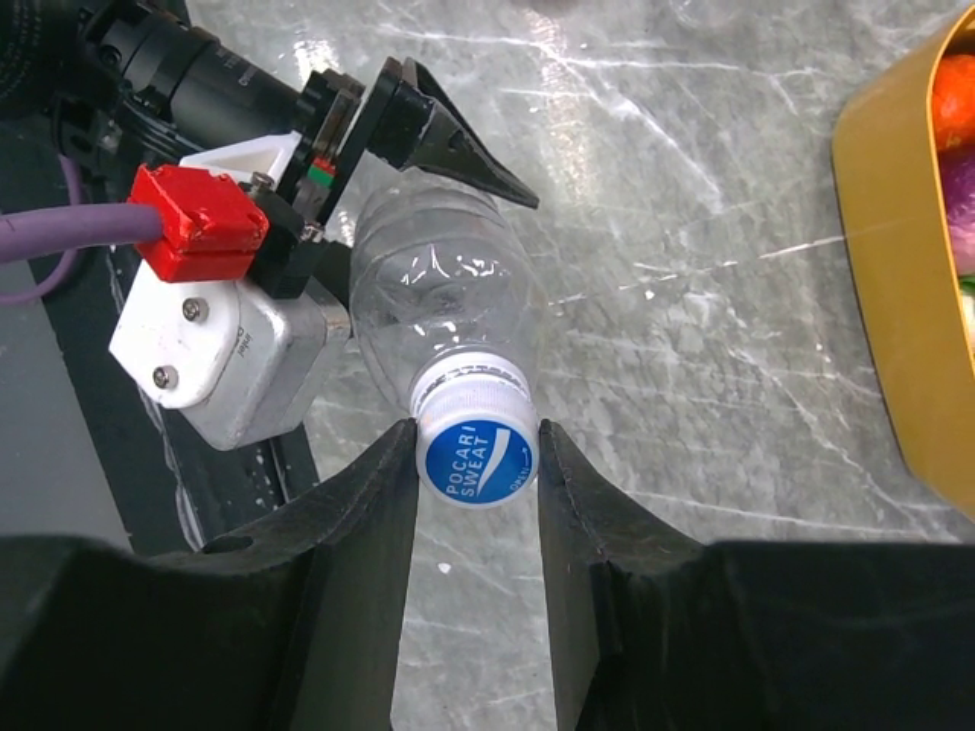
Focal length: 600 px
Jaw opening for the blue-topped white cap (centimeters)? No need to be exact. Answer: about 3 centimeters
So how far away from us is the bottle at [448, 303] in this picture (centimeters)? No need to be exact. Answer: about 17 centimeters
